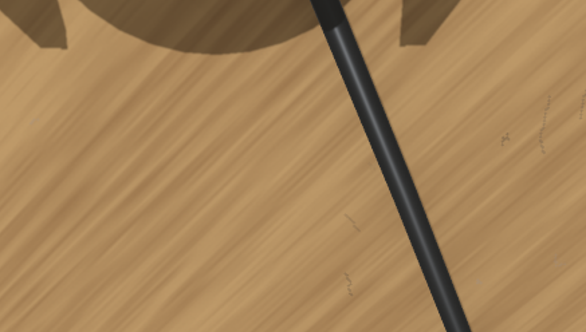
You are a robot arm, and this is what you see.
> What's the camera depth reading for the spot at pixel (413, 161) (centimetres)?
20.7
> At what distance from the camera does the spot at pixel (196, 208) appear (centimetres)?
20.8
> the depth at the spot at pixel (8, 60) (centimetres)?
19.2
